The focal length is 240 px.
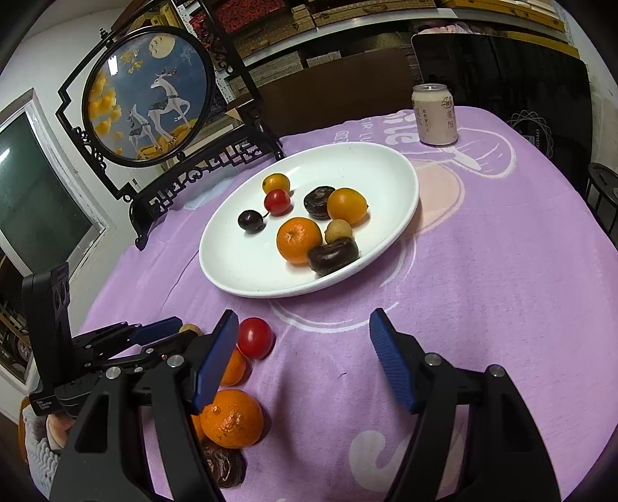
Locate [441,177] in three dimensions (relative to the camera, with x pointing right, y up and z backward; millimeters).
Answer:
(161, 89, -238)

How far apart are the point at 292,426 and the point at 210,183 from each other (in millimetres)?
502

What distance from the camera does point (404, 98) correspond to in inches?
30.97

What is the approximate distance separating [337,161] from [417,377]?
1.000 ft

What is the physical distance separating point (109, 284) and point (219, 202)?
1.109 ft

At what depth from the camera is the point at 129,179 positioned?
109.1 cm

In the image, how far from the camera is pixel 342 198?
21.4 centimetres

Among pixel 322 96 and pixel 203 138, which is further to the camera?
pixel 203 138

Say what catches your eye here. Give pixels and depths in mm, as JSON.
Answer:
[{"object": "white plate", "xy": [390, 170], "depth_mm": 248}, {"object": "drink can", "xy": [435, 116], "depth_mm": 256}, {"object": "tomato", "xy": [255, 337], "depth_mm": 166}, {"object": "round deer painting", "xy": [151, 97], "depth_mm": 313}, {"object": "orange", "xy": [232, 419], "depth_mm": 116}]

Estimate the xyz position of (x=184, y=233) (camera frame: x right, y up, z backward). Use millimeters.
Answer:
(-222, 34, -396)

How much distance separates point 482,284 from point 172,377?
0.638 ft

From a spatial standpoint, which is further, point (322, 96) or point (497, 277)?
point (322, 96)

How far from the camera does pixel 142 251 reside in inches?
17.60

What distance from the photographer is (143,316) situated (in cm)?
27.3

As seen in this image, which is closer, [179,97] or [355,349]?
[355,349]

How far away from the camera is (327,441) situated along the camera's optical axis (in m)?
0.11

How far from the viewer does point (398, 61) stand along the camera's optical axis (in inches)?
26.60

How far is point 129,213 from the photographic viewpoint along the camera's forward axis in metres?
0.44
